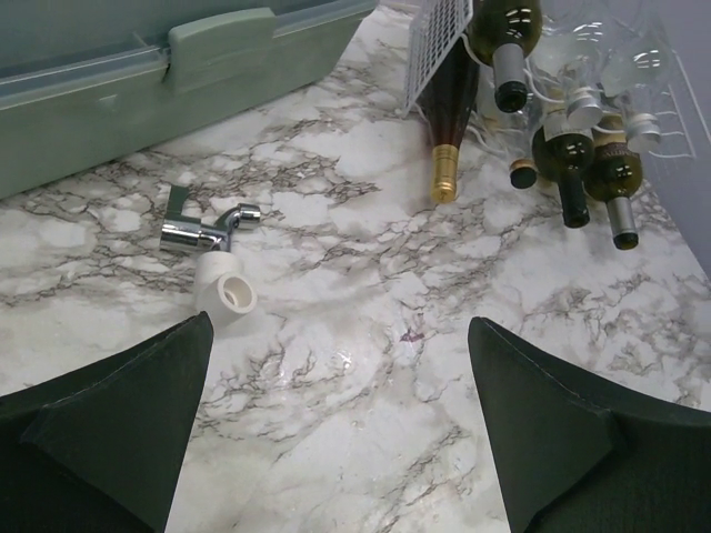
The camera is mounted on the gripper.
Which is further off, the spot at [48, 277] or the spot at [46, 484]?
the spot at [48, 277]
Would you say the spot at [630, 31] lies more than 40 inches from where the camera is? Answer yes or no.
no
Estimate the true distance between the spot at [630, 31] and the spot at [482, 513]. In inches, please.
22.8 inches
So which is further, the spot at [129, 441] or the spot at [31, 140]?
the spot at [31, 140]
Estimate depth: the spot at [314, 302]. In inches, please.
15.6 inches
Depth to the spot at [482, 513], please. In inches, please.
14.8 inches
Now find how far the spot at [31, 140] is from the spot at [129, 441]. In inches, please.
11.0 inches
